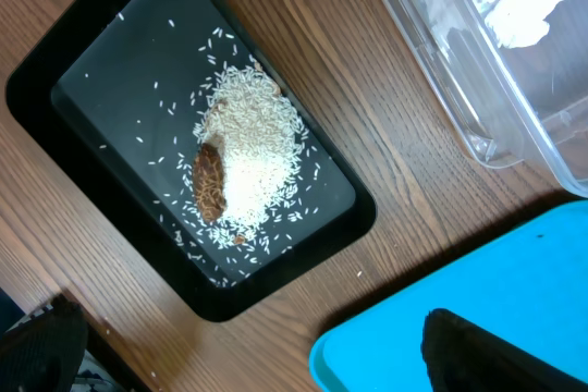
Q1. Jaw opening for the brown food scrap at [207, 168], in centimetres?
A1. 2.5 centimetres

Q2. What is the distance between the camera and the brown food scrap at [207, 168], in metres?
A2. 0.291 metres

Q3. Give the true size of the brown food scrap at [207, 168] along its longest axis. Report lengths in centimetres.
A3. 6.7 centimetres

